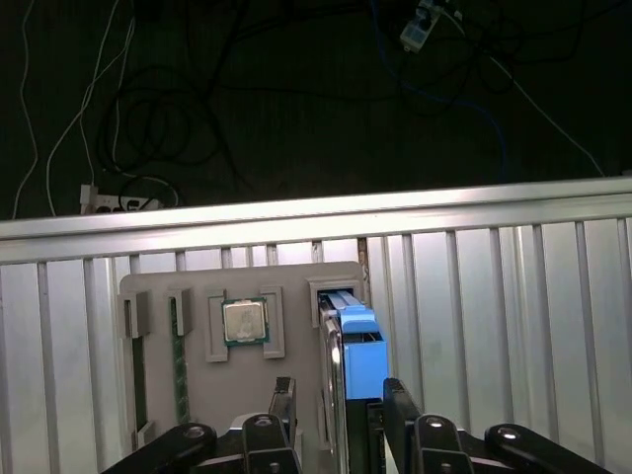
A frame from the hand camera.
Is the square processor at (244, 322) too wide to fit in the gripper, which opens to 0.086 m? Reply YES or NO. NO.
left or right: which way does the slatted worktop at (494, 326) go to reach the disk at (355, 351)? Left.
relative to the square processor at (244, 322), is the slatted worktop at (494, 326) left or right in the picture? Right.
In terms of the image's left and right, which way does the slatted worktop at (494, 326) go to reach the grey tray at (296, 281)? Left.
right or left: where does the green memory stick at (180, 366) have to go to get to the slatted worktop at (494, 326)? Right.
